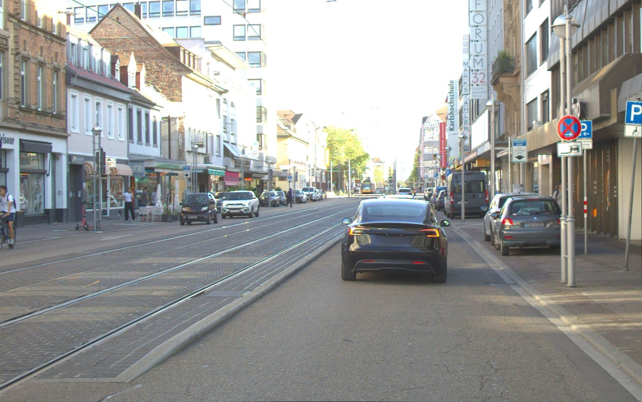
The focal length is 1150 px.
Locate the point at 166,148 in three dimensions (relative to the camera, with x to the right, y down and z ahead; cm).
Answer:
(-1030, -327, 7757)

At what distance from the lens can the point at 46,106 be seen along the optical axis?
52.6 metres

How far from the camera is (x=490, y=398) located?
881 cm

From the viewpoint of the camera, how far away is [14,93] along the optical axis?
1900 inches

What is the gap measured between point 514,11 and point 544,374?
6320 centimetres

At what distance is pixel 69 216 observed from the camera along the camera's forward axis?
56788mm

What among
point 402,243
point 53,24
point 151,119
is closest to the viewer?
point 402,243

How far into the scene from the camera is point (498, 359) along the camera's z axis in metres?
11.1

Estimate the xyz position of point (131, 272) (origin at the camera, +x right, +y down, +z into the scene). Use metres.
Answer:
(-3.50, 1.41, 21.40)

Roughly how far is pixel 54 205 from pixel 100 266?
103ft

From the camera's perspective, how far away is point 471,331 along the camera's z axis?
1323 cm

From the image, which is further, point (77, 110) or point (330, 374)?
point (77, 110)

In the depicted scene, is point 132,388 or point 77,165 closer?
point 132,388

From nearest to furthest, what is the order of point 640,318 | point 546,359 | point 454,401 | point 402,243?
point 454,401 → point 546,359 → point 640,318 → point 402,243

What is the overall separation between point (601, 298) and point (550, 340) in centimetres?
479

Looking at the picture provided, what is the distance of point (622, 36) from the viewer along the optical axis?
3504 centimetres

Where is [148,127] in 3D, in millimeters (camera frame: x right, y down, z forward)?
(-10860, -4414, 73159)

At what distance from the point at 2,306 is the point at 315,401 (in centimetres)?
800

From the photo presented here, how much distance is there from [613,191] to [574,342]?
81.2 ft

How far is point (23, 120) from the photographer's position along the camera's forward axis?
160ft

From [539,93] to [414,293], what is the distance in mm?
41346

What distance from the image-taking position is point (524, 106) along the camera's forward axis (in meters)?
64.3

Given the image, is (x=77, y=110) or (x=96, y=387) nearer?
(x=96, y=387)
